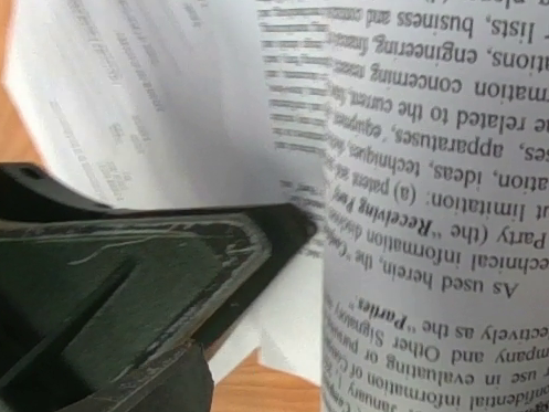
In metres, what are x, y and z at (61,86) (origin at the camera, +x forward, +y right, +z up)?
(0.364, -0.098, 0.055)

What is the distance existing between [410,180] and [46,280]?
13.1 centimetres

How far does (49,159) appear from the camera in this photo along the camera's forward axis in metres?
0.407

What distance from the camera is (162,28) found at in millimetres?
271

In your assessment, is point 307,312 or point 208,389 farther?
point 307,312

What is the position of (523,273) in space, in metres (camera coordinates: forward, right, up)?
(0.109, 0.040, -0.011)

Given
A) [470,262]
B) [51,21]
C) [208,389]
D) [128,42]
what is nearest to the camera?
[470,262]

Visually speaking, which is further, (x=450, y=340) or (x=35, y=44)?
(x=35, y=44)

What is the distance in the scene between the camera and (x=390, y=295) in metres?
0.118

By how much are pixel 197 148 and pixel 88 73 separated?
86 mm

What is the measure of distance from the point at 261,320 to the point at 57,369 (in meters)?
0.086

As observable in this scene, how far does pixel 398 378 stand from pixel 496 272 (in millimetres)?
28

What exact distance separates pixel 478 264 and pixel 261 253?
0.089 m

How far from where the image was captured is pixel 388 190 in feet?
0.369

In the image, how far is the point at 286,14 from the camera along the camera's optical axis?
213mm

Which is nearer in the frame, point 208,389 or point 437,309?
point 437,309

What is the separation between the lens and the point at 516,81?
0.098 m

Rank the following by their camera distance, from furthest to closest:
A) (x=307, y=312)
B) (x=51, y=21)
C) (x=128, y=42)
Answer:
(x=51, y=21), (x=128, y=42), (x=307, y=312)

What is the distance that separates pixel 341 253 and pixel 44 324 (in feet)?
0.376

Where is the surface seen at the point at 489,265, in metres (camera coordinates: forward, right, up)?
(0.109, 0.034, -0.009)

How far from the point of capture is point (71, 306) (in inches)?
8.12

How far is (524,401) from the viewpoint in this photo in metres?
0.122

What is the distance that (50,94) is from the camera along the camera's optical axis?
1.239ft
